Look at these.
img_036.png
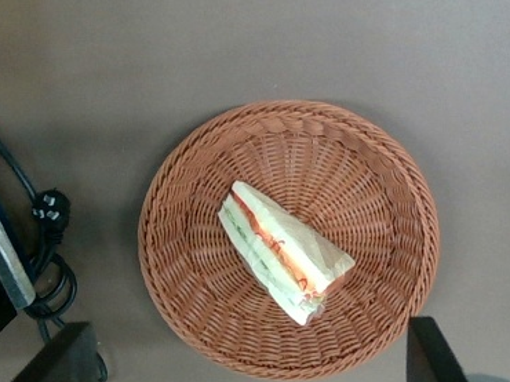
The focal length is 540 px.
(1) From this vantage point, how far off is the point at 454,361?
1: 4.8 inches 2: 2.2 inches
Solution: 1
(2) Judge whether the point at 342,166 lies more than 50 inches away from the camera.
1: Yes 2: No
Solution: 2
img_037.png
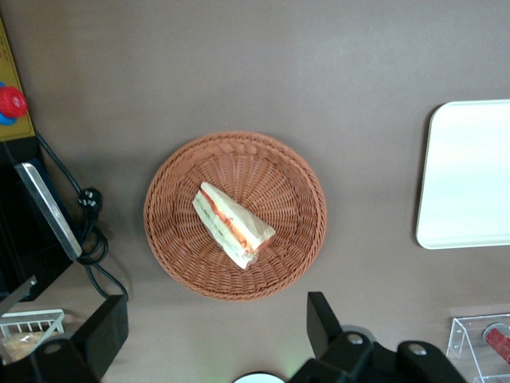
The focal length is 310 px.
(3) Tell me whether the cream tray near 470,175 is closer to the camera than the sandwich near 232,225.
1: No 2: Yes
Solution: 1
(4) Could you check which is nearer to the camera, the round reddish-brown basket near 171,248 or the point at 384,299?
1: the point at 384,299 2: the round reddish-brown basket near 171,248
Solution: 2
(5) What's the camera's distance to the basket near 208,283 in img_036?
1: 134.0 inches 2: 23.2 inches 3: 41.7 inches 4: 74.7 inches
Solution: 2
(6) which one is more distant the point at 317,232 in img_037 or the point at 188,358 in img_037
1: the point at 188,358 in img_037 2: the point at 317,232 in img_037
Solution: 1
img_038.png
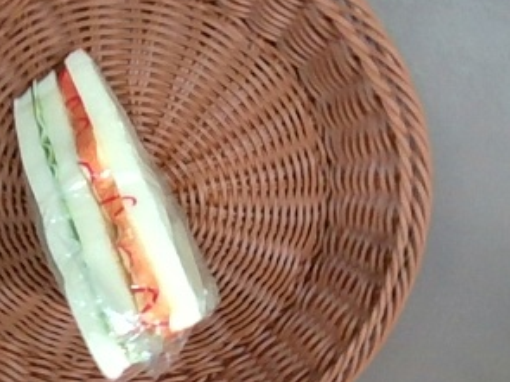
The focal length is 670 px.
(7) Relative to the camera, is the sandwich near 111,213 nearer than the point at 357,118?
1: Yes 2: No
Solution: 1
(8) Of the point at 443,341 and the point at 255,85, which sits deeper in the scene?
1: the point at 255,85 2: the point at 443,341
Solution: 2
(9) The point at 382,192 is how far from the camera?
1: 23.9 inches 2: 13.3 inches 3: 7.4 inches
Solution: 2
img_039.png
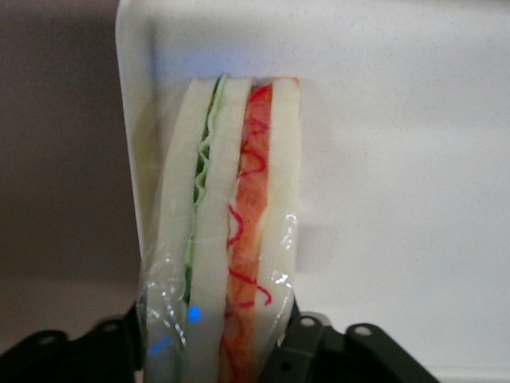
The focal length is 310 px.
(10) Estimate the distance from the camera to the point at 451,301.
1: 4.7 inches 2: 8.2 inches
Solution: 2
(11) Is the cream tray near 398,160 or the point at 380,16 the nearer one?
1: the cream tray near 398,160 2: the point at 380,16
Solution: 2
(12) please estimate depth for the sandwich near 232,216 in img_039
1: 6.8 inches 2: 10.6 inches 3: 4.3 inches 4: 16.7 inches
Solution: 3
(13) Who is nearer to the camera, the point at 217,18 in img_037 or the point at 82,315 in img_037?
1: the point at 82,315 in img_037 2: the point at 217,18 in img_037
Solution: 2
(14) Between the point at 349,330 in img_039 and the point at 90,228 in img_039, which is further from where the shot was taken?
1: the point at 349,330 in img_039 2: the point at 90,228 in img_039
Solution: 2
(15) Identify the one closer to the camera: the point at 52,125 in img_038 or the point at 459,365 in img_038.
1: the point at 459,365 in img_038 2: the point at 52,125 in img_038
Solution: 2
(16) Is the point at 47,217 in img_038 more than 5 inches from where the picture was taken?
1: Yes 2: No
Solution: 1
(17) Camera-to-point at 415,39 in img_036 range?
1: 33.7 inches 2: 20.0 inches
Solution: 2
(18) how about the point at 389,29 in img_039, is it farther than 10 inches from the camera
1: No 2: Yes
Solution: 1
